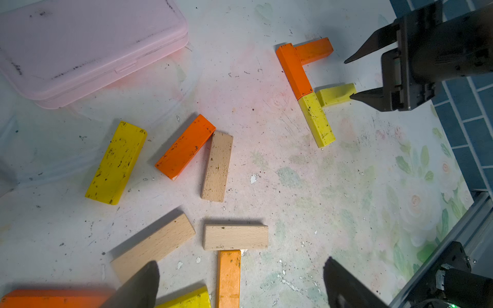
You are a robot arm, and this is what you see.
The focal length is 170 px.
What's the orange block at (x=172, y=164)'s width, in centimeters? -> Around 2.8 cm, I'd say.
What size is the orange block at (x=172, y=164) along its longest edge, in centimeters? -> It comes to about 8.5 cm.
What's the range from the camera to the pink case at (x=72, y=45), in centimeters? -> 18.5 cm from the camera.
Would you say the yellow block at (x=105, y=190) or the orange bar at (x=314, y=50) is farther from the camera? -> It's the orange bar.
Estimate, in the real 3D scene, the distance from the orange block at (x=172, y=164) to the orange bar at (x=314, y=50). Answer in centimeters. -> Looks like 30.8 cm.
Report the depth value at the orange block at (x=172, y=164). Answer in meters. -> Around 0.217 m.
